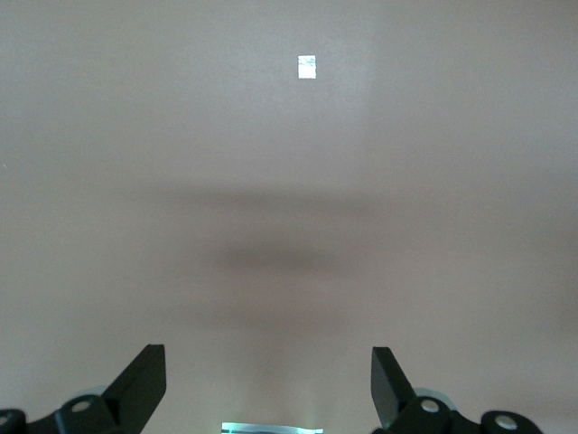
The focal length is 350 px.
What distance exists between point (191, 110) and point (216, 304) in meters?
0.32

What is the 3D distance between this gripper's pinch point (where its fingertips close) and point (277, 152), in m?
0.40

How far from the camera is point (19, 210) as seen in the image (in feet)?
1.80

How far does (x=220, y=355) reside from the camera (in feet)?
2.06

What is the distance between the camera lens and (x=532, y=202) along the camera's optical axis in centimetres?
55.5

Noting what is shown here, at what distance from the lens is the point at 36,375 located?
634 mm

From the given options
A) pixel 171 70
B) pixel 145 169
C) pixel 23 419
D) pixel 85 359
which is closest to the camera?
pixel 23 419

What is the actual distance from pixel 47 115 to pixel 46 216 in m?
0.16

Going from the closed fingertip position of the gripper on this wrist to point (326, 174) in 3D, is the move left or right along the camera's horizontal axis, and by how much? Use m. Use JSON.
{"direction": "right", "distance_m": 0.064}

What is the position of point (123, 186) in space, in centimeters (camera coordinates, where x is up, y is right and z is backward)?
(5.3, -26.2, -54.1)

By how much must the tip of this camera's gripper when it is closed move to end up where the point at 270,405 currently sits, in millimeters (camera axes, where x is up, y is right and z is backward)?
(-287, -30, -494)

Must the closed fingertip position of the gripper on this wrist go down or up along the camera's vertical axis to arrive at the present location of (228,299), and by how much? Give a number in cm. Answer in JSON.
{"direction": "down", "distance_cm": 7.2}

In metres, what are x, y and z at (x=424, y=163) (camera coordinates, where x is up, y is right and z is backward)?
(0.089, 0.203, -0.536)

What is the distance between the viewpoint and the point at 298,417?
0.67 meters

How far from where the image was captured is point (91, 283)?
58.5 cm

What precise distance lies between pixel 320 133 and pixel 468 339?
451 mm

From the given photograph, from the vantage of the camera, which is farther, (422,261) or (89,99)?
(422,261)

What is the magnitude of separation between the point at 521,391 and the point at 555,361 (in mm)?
84

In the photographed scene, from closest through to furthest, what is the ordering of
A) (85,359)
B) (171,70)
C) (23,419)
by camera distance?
(23,419), (171,70), (85,359)

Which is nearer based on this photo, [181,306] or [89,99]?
[89,99]

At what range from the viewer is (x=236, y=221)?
558 mm

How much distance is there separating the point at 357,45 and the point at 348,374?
55.1 cm

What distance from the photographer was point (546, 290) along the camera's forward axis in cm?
59.9

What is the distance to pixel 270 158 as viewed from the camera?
0.53 metres

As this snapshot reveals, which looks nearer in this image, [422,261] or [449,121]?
[449,121]

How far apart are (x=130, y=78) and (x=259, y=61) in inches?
7.36

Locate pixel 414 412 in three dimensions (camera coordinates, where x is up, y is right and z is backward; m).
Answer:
(-0.056, 0.036, -0.102)
